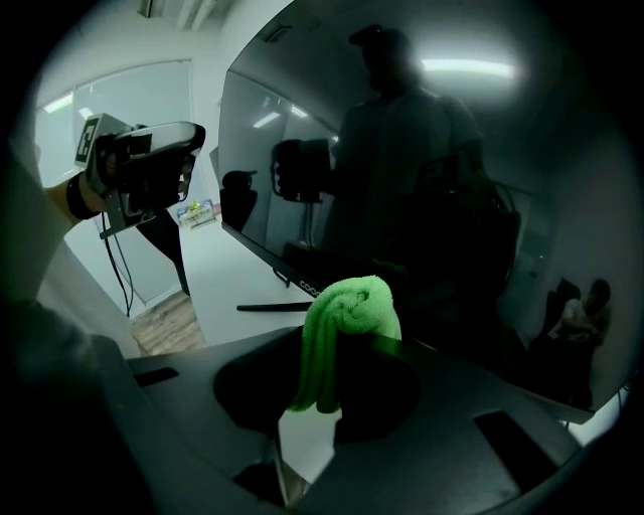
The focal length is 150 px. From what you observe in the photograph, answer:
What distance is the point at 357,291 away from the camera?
92 mm

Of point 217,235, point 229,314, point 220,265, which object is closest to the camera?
point 229,314

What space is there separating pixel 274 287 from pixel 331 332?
252mm

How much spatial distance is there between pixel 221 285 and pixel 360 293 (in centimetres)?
35.2

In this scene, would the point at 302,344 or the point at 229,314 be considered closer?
the point at 302,344

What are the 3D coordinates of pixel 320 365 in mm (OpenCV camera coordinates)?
(-1, 71, 85)

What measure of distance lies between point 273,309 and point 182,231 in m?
0.81

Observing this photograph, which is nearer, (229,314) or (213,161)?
(229,314)

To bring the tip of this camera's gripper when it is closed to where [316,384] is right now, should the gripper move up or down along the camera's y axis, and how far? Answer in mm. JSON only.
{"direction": "down", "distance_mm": 34}

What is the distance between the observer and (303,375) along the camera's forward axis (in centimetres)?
8.7

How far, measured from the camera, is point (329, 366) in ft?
0.28

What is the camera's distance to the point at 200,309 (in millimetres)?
261

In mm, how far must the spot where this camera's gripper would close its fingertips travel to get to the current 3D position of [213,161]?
1537

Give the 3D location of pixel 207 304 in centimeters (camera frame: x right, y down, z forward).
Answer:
(-24.6, 10.7, 27.3)

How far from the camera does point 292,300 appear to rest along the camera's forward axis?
28.1cm

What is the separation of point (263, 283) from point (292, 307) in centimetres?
11.0

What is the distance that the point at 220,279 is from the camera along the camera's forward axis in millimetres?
340

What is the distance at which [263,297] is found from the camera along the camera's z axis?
29.0 centimetres

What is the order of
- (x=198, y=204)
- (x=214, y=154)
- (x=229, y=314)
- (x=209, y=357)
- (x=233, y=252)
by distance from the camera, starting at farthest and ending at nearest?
(x=214, y=154) → (x=198, y=204) → (x=233, y=252) → (x=229, y=314) → (x=209, y=357)

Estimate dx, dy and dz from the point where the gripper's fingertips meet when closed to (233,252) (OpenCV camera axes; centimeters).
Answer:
(-27.3, -5.8, 33.6)

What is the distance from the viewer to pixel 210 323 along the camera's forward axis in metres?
0.23

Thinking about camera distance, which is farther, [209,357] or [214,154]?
[214,154]

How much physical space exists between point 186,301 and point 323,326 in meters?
1.81

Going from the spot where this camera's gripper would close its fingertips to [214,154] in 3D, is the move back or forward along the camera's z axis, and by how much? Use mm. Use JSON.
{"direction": "forward", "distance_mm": 822}

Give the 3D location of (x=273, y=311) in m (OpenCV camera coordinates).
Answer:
(-0.089, 0.102, 0.258)

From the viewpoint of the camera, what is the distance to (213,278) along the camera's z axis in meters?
0.34

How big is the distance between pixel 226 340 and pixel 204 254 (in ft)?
1.20
